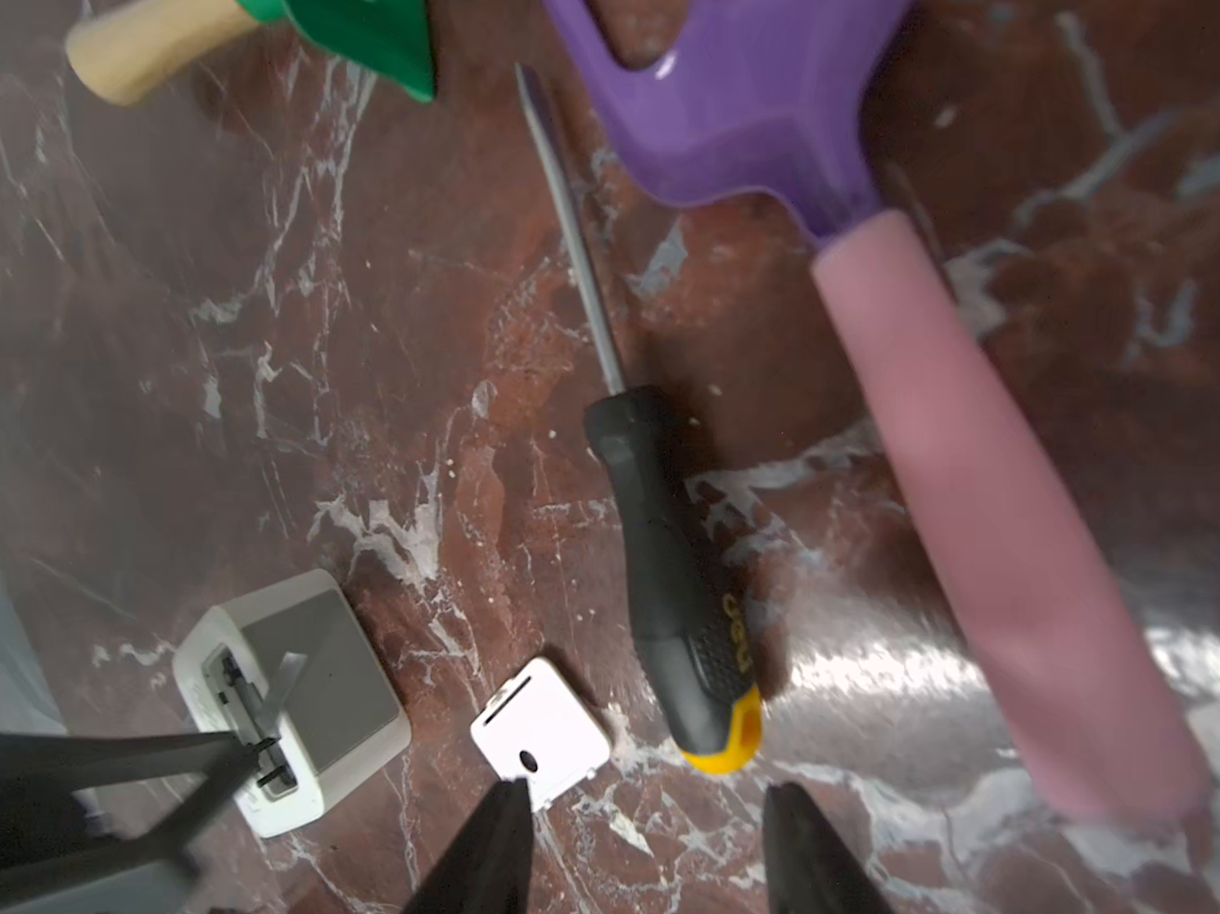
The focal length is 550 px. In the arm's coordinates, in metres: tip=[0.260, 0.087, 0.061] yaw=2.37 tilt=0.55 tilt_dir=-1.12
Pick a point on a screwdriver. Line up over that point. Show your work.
Screwdriver: at (685, 610)
Spot straight below the gripper: (723, 691)
Gap right in the image ≈ -0.010 m
Gap up in the image ≈ 0.017 m
Image right, in the arm's axes = (cos(yaw), sin(yaw)) = (cos(2.37), sin(2.37)) = (-0.717, 0.697)
Image up, in the arm's axes = (-sin(yaw), cos(yaw)) = (-0.697, -0.717)
Move = gap right * image right + gap up * image up = -0.010 * (-0.717, 0.697) + 0.017 * (-0.697, -0.717) = (-0.005, -0.019) m
Goal = tip + move = (0.260, 0.087) + (-0.005, -0.019) = (0.255, 0.068) m
Length of the move = sqrt((-0.005)^2 + (-0.019)^2) = 0.01965 m
Lined up before the move (within 0.02 m)? 0.01965 < 0.02, so yes
